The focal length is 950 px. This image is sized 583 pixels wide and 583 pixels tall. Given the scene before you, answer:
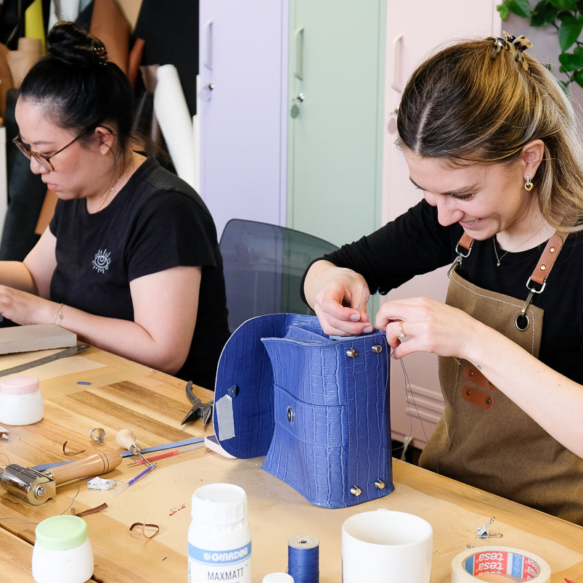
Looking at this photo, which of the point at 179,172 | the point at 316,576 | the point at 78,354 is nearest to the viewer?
the point at 316,576

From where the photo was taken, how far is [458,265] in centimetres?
168

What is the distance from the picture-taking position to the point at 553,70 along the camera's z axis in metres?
2.83

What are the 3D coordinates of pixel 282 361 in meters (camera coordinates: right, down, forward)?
(-0.01, 0.10, 1.36)

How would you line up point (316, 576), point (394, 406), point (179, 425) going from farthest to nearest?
point (394, 406) → point (179, 425) → point (316, 576)

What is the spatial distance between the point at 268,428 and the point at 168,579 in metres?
0.38

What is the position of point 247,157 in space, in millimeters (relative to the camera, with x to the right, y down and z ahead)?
(-164, -497, 3513)

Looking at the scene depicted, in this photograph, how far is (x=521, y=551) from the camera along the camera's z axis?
3.67 ft

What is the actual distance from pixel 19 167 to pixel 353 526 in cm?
360

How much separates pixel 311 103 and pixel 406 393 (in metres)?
1.04

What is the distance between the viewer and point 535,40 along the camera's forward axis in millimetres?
2803

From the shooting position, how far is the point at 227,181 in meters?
3.59

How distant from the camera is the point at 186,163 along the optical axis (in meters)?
3.91

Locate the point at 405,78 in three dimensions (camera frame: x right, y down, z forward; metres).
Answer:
(0.36, -0.67, 2.97)

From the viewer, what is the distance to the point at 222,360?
1395mm

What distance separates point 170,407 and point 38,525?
1.71ft

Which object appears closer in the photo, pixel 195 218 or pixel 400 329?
pixel 400 329

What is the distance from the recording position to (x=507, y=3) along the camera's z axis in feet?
8.61

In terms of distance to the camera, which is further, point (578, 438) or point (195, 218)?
point (195, 218)

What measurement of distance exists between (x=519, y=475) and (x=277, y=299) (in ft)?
2.77

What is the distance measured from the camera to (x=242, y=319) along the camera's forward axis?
2.28m

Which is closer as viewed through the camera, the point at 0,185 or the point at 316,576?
the point at 316,576

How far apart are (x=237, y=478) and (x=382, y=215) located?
73.1 inches
